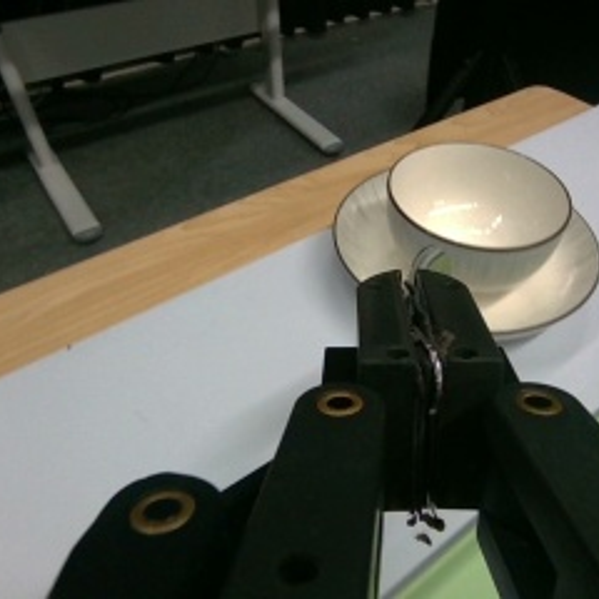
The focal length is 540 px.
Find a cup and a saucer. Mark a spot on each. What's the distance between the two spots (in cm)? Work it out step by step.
Cup: pixel (480, 210), depth ≈ 38.1 cm
Saucer: pixel (552, 293), depth ≈ 35.3 cm
Offset across the image ≈ 7.1 cm
Depth offset = 38.1 − 35.3 = 2.8 cm
Straight-line distance = √(offset across the image² + depth offset²) = √(7.1² + 2.8²) = 7.6 cm
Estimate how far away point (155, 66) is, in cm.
208.2
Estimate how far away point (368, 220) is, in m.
0.40
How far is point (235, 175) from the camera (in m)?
1.60
